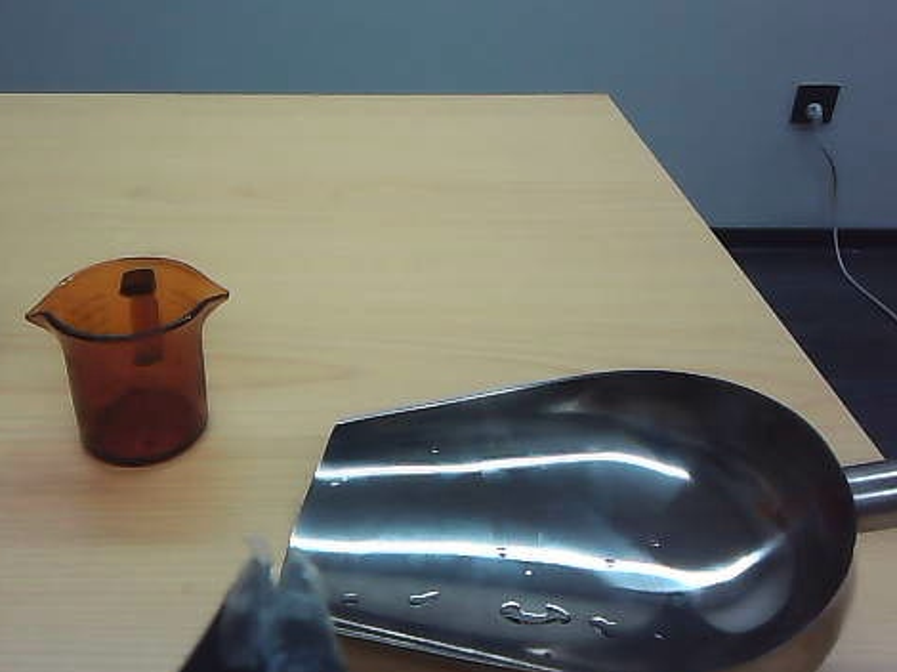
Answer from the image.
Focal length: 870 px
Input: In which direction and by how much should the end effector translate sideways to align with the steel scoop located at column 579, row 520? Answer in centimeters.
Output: Right 7.6 cm
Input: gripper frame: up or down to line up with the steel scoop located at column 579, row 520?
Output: Down
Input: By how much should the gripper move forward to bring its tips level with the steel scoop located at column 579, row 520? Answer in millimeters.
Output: 130 mm
